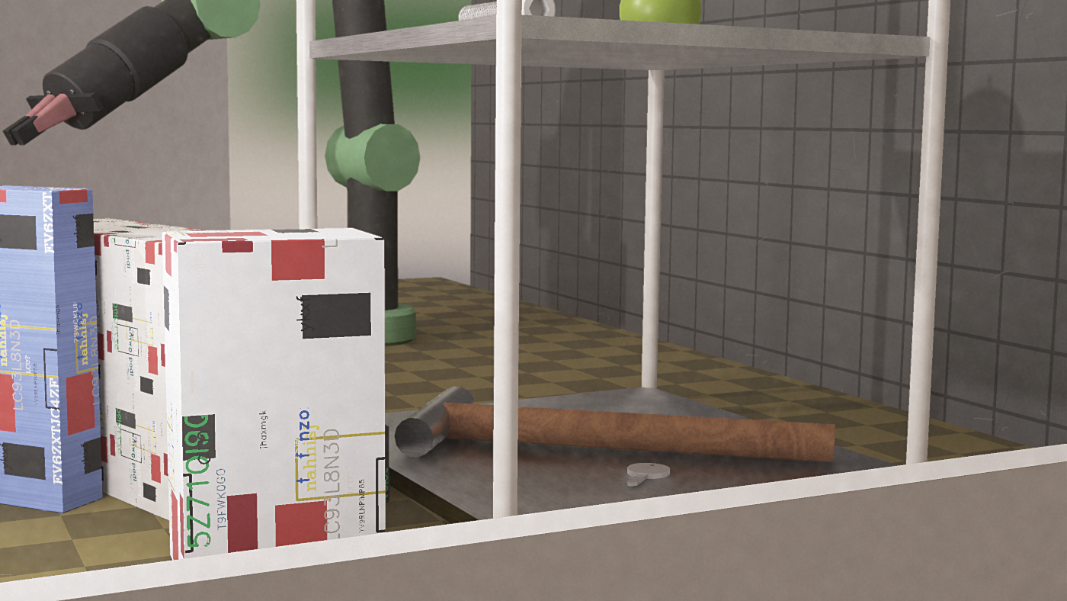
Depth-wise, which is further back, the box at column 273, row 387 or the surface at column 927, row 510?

box at column 273, row 387

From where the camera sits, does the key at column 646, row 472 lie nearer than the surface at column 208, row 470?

no

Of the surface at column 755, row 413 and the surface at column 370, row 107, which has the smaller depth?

surface at column 755, row 413

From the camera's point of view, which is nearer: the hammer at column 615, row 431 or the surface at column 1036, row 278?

hammer at column 615, row 431

